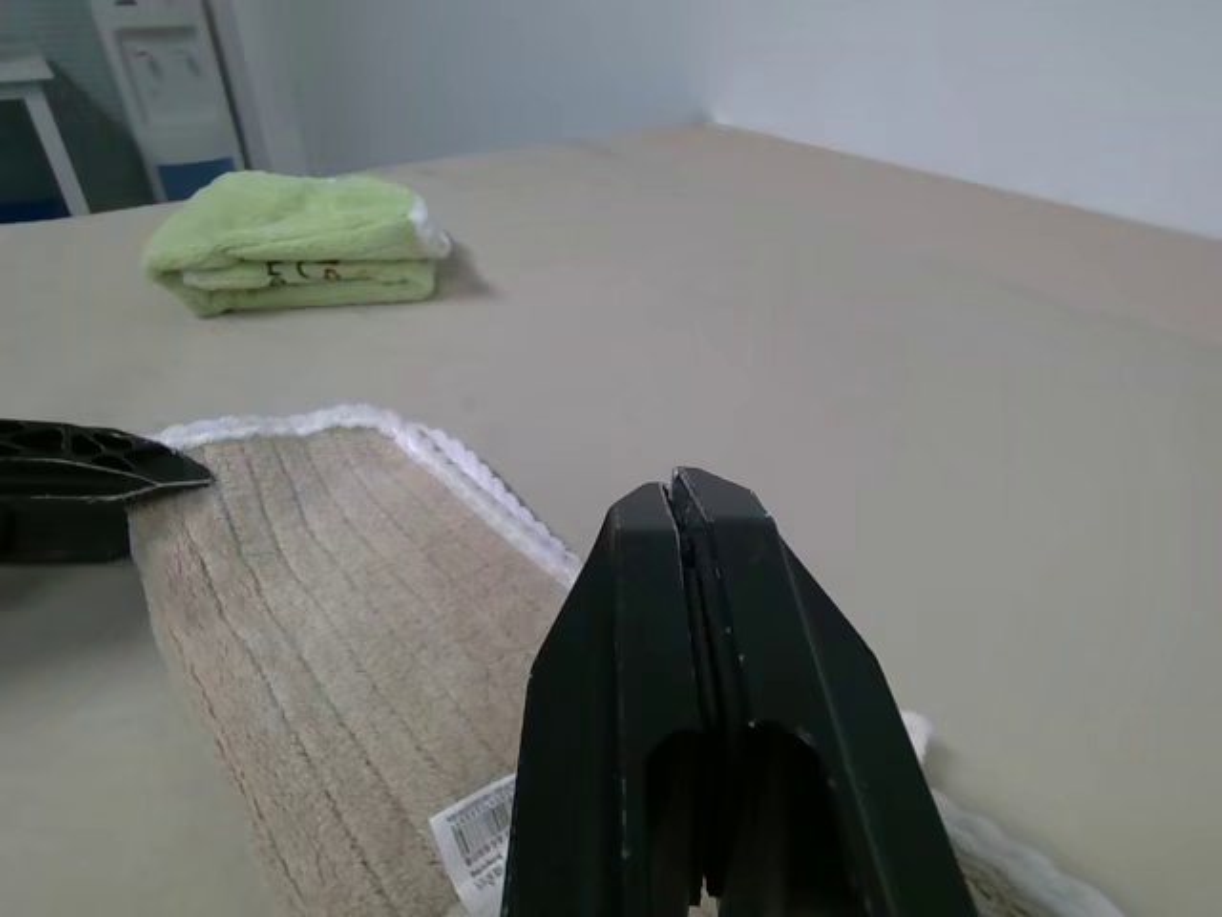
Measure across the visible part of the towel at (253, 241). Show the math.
True size ≈ 15.7 cm
Edges: (146, 249), (436, 228)
Size in pixels = √((436 - 146)² + (249 - 228)²) = 291 px
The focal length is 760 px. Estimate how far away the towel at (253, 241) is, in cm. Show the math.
Distance from the camera = focal length · true size / size in pixels = 760 · 15.7 / 291 = 41.0 cm
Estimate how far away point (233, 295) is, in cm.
42.7
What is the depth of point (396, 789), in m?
0.17
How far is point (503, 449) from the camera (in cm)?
29.6
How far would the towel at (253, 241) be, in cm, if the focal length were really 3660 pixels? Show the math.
Distance from the camera = focal length · true size / size in pixels = 3660 · 15.7 / 291 = 197.5 cm
